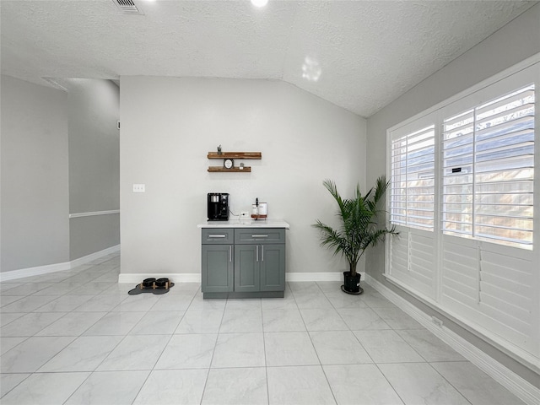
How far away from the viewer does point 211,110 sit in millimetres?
3275

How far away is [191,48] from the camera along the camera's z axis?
2625 millimetres

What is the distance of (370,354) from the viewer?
5.83ft

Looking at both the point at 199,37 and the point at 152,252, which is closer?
the point at 199,37

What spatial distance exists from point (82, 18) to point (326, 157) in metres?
3.14

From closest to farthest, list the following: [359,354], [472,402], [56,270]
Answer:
[472,402]
[359,354]
[56,270]

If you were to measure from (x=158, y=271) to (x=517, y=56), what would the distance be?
4.16 meters

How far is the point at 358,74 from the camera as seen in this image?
101 inches

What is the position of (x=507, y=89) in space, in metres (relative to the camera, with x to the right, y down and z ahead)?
(1.58, -0.75, 1.51)

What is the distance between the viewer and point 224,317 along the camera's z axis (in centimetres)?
233

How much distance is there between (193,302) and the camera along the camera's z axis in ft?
8.79

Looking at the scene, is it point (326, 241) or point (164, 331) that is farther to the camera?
point (326, 241)

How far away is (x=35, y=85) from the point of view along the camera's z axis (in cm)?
354

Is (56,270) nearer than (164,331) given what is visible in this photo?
No

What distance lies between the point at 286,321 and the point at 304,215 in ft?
4.96

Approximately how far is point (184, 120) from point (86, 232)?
295cm

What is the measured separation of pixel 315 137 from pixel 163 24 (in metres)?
2.22

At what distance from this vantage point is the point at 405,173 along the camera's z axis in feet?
8.29

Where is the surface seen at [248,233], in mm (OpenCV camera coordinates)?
(-260, 373, 2738)

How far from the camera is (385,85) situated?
2568 millimetres

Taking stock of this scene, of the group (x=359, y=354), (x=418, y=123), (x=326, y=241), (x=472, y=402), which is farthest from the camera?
(x=326, y=241)

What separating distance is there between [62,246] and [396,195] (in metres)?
5.16

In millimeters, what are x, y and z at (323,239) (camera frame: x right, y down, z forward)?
(801, 549, 3385)
